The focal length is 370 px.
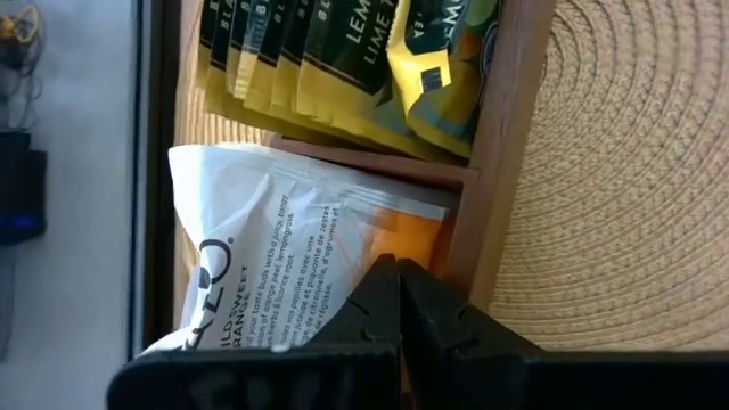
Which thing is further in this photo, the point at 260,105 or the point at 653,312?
the point at 653,312

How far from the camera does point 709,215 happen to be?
11.1 cm

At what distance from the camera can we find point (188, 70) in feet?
0.69

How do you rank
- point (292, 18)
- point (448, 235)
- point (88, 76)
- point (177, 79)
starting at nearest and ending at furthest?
point (292, 18) < point (448, 235) < point (177, 79) < point (88, 76)

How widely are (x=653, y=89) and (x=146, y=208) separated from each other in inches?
9.61

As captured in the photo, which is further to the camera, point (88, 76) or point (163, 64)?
point (88, 76)

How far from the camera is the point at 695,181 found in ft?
0.37

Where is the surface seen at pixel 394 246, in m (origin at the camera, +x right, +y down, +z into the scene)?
(0.008, 0.011, 0.109)

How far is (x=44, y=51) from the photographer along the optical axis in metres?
1.89

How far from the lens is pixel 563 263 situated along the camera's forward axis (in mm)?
129

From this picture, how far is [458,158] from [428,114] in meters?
0.02

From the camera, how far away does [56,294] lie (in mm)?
1775

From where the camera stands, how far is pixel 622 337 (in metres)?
0.12

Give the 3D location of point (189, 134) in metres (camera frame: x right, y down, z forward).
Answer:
(-0.100, -0.042, 0.207)

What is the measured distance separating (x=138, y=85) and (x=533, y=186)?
22.1 cm

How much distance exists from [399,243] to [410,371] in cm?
3.6

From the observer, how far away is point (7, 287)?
1920 mm

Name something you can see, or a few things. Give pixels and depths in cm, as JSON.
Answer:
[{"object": "round woven mat", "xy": [616, 195], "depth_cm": 12.2}, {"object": "white-and-orange packet", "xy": [273, 256], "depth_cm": 10.1}, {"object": "tray", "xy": [499, 171], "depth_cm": 10.0}]
